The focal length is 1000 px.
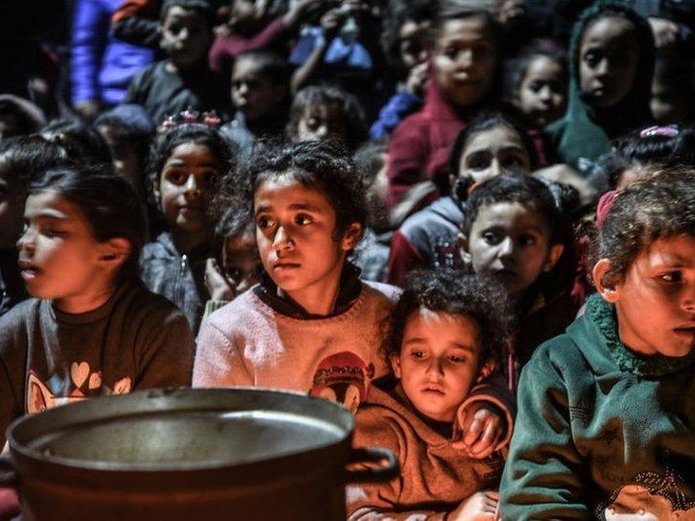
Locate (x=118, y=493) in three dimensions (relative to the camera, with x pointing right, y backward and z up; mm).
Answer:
(-293, -1272, -298)

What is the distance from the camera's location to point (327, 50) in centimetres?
544

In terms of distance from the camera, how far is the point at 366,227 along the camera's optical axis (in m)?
2.93

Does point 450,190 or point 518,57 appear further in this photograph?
point 518,57

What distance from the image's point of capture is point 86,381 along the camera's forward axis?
2609 mm

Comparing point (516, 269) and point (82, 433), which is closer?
point (82, 433)

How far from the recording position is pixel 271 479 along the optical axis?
1294mm

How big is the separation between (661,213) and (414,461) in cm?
90

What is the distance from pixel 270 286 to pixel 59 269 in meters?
0.57

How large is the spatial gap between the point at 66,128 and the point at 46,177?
1217mm

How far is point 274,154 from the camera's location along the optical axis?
2.81 m

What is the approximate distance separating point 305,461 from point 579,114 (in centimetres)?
336

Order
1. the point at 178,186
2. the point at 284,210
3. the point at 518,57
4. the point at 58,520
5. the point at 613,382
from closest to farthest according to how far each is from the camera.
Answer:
1. the point at 58,520
2. the point at 613,382
3. the point at 284,210
4. the point at 178,186
5. the point at 518,57

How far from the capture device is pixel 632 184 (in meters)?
2.48

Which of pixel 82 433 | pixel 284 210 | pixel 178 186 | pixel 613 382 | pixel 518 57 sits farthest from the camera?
pixel 518 57

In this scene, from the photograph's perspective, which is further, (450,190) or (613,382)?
(450,190)

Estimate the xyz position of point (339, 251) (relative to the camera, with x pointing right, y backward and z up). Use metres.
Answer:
(-0.02, -2.78, 0.03)

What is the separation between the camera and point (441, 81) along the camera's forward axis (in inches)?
172

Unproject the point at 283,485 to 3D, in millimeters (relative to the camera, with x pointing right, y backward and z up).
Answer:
(-84, -1313, -296)

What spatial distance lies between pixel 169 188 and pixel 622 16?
86.2 inches

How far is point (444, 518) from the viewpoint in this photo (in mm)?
2546

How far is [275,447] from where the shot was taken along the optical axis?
63.7 inches

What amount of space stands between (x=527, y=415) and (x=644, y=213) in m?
0.53
